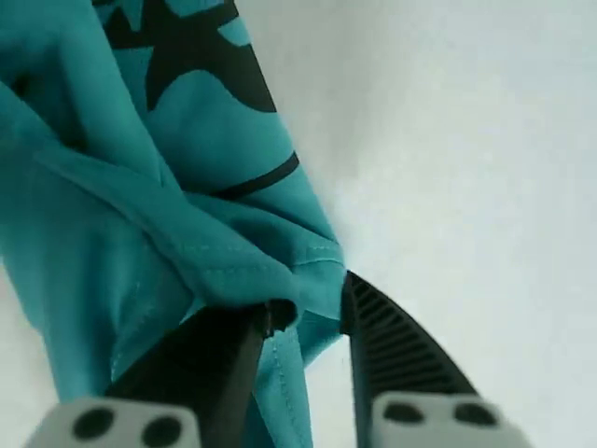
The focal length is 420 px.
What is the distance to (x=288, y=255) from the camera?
141mm

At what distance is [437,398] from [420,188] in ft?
0.323

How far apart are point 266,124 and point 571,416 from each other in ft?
0.736

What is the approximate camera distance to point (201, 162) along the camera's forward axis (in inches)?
5.26

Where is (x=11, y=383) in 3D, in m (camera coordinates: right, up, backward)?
(-0.104, -0.056, -0.147)

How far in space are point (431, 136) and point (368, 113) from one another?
0.027 metres

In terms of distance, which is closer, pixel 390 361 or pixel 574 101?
pixel 390 361

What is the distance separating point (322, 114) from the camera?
14.6 cm

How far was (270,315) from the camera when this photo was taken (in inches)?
4.77

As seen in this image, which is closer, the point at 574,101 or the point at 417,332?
the point at 417,332

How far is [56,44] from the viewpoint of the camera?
11.3 cm

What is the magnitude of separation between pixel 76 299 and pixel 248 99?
7.9 centimetres

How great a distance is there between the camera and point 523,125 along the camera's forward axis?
0.546 feet

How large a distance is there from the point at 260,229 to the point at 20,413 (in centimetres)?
11.1

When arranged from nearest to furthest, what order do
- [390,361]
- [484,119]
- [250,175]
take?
[390,361]
[250,175]
[484,119]

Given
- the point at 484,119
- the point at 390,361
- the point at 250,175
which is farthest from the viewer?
the point at 484,119

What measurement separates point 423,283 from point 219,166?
0.098 meters

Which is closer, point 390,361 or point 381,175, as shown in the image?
point 390,361

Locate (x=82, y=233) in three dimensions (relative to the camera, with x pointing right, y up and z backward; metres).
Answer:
(-0.064, -0.003, -0.120)

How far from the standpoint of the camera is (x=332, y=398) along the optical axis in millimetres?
183

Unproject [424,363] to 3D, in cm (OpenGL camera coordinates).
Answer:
(2.5, -3.0, -9.0)

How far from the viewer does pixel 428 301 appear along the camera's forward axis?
0.590ft

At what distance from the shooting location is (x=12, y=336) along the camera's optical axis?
142 millimetres
